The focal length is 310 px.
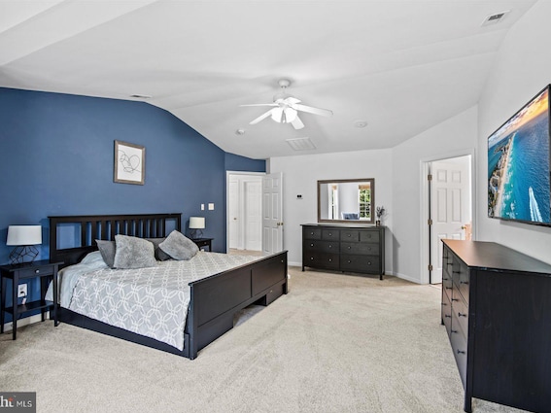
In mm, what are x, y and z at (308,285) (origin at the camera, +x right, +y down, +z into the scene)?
(524, 1244, 4828)

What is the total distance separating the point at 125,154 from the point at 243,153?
2564mm

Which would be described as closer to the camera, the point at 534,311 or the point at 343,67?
the point at 534,311

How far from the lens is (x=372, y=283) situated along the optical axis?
195 inches

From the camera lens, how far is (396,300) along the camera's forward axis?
13.3 feet

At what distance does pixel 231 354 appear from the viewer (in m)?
2.63

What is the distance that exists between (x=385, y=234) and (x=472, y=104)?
2.54 meters

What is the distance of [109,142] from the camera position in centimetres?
404

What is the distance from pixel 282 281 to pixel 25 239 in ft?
9.50

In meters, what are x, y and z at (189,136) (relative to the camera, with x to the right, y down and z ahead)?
(-1.48, -1.21, 5.32)

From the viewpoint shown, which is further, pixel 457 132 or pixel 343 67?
pixel 457 132

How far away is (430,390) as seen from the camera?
2113mm

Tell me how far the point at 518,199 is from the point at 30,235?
420 centimetres

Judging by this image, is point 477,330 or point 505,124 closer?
point 477,330

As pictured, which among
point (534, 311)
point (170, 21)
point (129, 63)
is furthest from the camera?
point (129, 63)

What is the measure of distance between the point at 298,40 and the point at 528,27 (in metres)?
1.71

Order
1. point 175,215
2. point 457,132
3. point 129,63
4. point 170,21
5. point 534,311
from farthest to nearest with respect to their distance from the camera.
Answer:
point 175,215, point 457,132, point 129,63, point 170,21, point 534,311

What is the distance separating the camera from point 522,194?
2131 mm

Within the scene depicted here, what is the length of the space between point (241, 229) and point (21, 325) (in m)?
5.51

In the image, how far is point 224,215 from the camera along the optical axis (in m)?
6.20

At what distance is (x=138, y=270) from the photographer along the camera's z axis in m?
3.38

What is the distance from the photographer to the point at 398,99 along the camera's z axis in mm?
3905

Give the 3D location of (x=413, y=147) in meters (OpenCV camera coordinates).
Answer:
(2.27, -0.97, 4.99)
